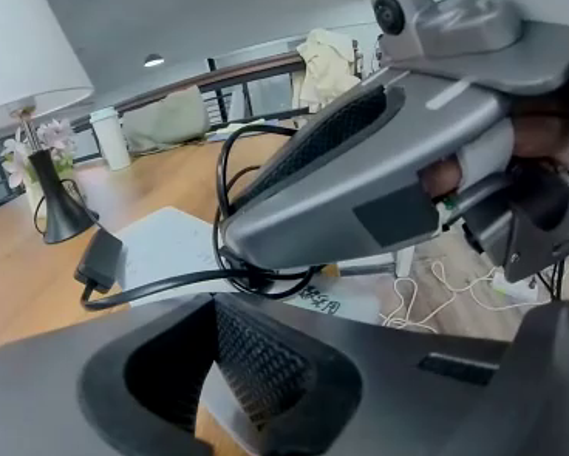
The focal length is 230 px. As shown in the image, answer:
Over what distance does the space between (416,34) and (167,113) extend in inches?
30.35

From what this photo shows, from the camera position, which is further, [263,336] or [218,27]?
[218,27]

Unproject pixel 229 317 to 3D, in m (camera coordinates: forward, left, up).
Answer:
(0.095, 0.021, -0.038)

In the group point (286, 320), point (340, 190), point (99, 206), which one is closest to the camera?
point (340, 190)

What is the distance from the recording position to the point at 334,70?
2.301 feet

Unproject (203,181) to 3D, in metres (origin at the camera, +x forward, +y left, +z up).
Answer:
(0.372, 0.135, 0.077)

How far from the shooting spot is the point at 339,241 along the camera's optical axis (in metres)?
0.076

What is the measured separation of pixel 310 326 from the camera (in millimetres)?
82

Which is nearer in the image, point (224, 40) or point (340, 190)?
point (340, 190)

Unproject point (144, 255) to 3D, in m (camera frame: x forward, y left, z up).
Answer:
(0.169, 0.111, -0.027)

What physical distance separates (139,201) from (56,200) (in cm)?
13.3

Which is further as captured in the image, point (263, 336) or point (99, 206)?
point (99, 206)

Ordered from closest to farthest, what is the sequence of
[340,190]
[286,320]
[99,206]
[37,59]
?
1. [340,190]
2. [286,320]
3. [37,59]
4. [99,206]

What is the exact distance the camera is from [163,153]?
0.631 m

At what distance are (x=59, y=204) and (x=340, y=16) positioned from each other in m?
6.336

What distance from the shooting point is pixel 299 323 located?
8.5 cm

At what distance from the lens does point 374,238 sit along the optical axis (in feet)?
0.239

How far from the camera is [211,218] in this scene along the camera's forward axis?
262 millimetres

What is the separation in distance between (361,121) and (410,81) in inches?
1.14

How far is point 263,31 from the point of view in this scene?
164.06 inches

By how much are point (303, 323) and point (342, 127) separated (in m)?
0.085

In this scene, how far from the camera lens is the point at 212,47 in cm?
424.3

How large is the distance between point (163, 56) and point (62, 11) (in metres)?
2.743
